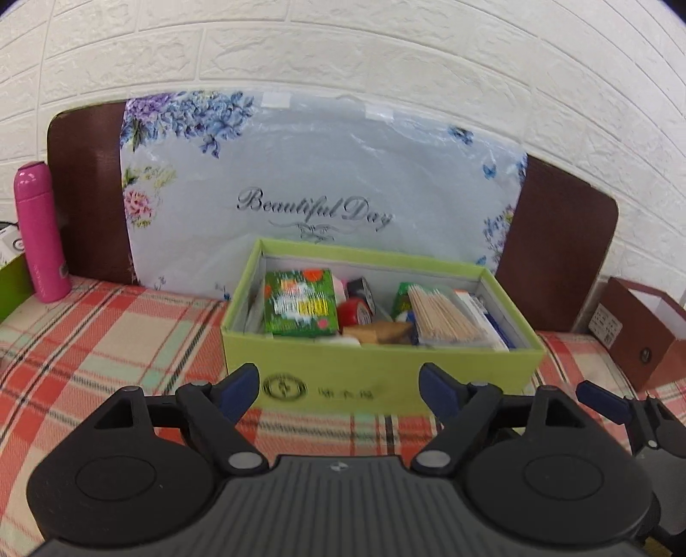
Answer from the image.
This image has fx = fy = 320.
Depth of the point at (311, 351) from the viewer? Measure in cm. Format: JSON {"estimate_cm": 22.3}
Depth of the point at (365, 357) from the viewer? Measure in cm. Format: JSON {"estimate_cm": 22.7}
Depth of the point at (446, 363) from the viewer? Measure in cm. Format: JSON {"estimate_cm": 23.4}
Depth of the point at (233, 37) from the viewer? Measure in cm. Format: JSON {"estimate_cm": 25.6}
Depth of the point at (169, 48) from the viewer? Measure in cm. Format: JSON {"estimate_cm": 25.3}
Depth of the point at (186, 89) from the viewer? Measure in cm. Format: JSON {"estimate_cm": 28.4}
